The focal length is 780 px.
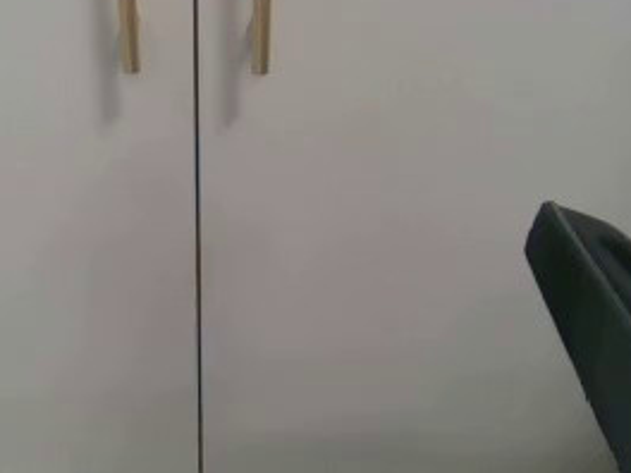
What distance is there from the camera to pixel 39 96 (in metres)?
0.514

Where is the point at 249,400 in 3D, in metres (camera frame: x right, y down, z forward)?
(-0.060, 0.148, 0.699)

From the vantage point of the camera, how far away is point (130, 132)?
0.537 meters

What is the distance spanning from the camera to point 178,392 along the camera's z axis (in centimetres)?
68.7

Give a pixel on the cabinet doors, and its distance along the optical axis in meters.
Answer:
(431, 187), 0.590 meters

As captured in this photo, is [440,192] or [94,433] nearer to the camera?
[440,192]

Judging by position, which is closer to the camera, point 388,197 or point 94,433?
point 388,197

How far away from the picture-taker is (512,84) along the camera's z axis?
0.551 metres

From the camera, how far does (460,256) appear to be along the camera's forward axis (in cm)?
62.8

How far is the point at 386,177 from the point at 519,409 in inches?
11.21

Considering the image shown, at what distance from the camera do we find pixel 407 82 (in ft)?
1.774

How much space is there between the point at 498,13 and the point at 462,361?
0.304 metres

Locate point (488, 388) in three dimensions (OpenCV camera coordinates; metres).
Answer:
(0.150, 0.135, 0.716)

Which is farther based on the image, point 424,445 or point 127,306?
point 424,445

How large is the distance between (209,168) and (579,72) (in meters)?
0.255

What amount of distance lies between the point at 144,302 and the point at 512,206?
293 millimetres

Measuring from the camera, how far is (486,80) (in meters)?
0.546

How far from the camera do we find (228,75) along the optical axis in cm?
52.3
